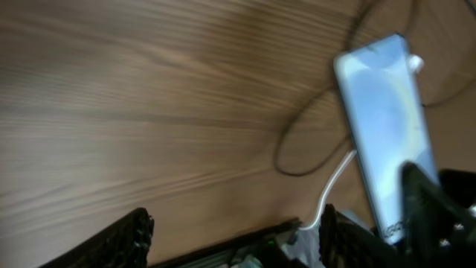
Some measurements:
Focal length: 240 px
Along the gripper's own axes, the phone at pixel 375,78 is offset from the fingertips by 106 millimetres right, 29 millimetres up and 115 millimetres forward.
